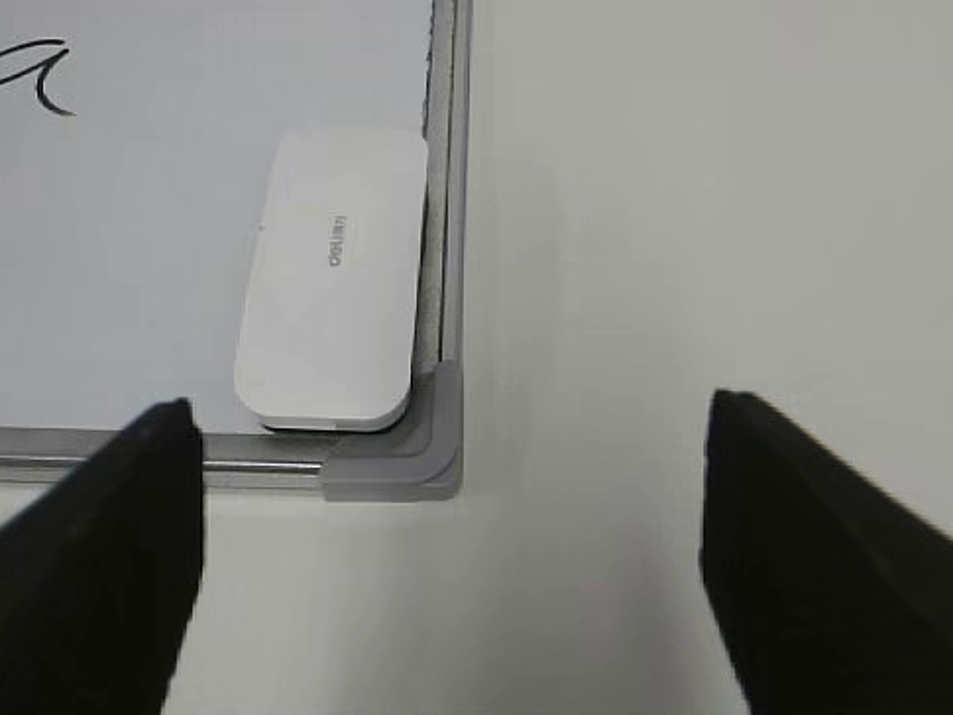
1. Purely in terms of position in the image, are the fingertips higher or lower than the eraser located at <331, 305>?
lower
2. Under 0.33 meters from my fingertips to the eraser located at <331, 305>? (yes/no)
yes
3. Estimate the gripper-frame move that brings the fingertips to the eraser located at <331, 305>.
0.038 meters left / 0.082 meters down / 0.207 meters forward
